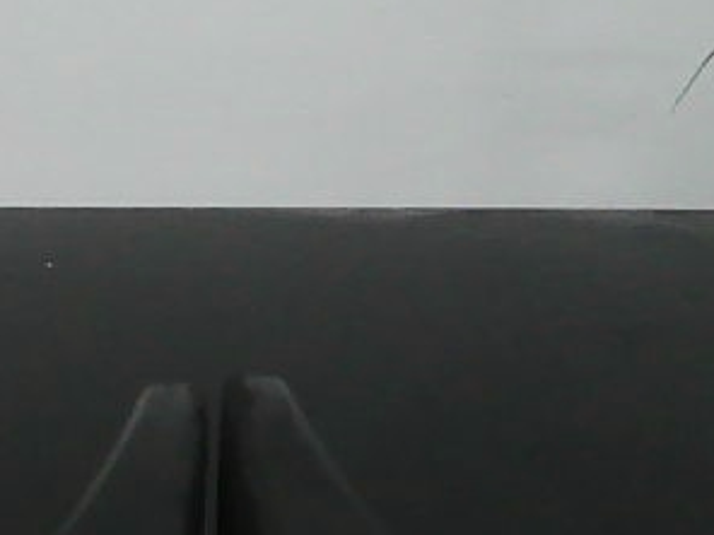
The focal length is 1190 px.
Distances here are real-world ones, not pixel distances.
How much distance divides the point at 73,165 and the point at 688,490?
516 millimetres

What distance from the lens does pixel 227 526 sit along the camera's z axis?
11.2cm

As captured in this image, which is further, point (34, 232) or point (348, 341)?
point (34, 232)

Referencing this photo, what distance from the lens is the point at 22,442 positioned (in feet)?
1.805

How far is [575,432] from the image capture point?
1.941 ft

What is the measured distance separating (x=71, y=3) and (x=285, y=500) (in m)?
0.798

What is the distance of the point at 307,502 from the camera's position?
0.093m

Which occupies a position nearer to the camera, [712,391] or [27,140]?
[712,391]

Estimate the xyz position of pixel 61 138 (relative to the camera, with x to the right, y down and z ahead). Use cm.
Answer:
(-22.1, -9.6, 87.3)

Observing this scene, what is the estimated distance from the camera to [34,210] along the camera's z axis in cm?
87.2

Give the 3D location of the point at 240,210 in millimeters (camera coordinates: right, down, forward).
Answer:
(-87, -42, 888)

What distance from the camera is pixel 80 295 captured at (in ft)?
2.367

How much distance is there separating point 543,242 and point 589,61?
15.3 cm

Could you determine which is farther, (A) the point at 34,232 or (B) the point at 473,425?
(A) the point at 34,232

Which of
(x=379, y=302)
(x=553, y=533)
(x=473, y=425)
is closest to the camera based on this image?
(x=553, y=533)

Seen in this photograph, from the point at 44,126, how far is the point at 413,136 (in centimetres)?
27.8

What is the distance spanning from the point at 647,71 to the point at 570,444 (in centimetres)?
41.7

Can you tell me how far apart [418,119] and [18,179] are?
1.006 ft

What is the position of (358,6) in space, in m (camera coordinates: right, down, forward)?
(0.001, -0.191, 0.864)

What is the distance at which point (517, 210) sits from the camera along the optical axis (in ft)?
2.989

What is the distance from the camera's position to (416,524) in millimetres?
510

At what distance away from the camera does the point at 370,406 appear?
1.983 feet

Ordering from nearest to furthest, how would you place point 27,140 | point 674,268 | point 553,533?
1. point 553,533
2. point 674,268
3. point 27,140
